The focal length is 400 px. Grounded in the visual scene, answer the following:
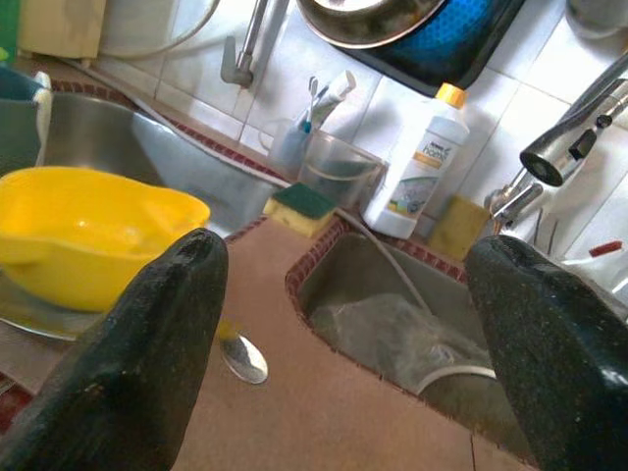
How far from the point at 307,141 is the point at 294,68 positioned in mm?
147

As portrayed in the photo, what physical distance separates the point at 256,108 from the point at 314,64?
5.06 inches

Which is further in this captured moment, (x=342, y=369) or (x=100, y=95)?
(x=100, y=95)

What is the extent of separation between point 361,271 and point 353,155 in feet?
0.570

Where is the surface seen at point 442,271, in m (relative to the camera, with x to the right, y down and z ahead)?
(0.193, 0.064, 0.599)

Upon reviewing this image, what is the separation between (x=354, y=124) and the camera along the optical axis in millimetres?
662

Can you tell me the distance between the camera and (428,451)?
257mm

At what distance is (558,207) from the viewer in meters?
0.607

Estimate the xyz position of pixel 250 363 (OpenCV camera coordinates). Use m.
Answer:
(-0.034, 0.071, 0.207)

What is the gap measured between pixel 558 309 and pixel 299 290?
0.321 metres

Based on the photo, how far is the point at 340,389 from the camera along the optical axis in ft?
0.898

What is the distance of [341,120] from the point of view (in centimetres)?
66.6

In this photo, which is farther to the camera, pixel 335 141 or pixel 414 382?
pixel 335 141

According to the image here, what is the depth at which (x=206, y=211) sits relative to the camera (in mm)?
287

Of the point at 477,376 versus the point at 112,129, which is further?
the point at 112,129

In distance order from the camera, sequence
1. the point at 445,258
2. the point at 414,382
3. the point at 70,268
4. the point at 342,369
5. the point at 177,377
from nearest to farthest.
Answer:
the point at 177,377
the point at 70,268
the point at 342,369
the point at 414,382
the point at 445,258

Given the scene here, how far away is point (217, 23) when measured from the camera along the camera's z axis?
0.682 m

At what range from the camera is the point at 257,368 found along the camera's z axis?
0.672 feet

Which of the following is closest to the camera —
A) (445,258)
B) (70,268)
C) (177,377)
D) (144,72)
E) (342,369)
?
(177,377)

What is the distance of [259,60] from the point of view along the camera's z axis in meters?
0.679

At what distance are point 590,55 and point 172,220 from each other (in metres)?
0.605

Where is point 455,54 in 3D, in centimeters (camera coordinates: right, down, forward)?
(19.7, -24.5, 55.1)

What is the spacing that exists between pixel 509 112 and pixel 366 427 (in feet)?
1.732
